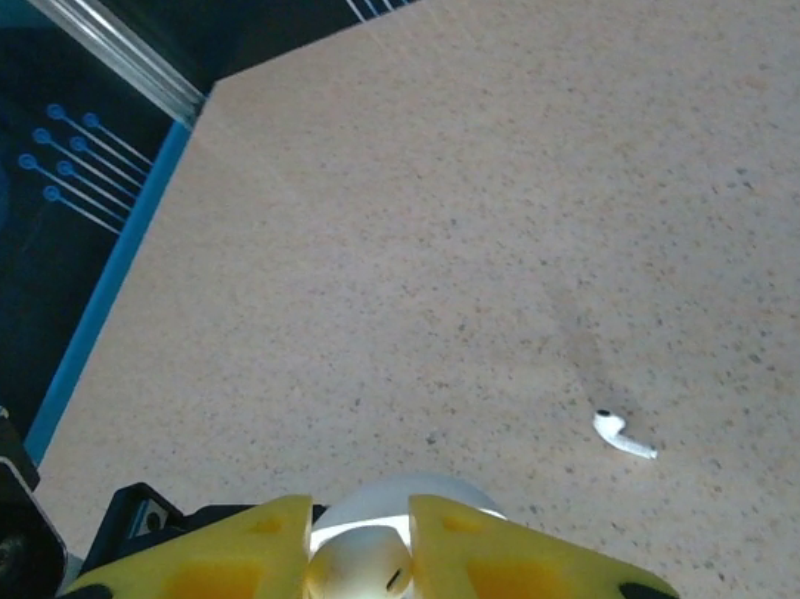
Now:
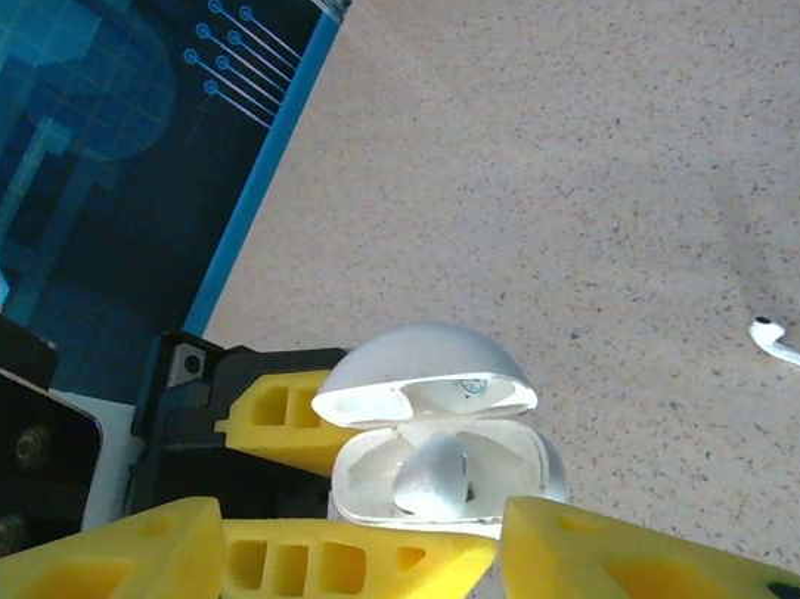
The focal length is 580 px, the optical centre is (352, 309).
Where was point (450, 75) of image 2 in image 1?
[297, 181]
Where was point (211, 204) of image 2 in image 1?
[53, 316]
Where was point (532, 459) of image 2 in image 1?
moved
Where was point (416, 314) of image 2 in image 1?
[271, 427]
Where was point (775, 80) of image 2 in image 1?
[584, 183]
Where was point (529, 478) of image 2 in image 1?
moved
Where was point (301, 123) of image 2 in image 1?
[152, 228]
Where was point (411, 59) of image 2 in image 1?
[259, 165]
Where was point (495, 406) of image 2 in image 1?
moved
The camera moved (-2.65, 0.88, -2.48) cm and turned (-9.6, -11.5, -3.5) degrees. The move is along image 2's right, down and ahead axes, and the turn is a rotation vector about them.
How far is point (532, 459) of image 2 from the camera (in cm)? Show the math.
Match in image 1: it moved, so can't triangulate
Estimated depth ≈ 10.9 cm
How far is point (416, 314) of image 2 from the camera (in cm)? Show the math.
Match in image 1: (271, 427)
Lens distortion: small
Without the rotation = (271, 427) rotated by (9.6, 11.5, 3.5) degrees = (385, 326)
Parallax in x = 385 - 416 = -31 px
Pixels from centre = 385 - 352 = 33 px
Depth = (focal length * move right - pixels from centre * move ahead) / parallax = (580 * (-2.65) - 33 * (-2.48)) / (-31) = (-1537 - (-81.84)) / (-31) = -1455.16 / (-31) = 46.9 cm
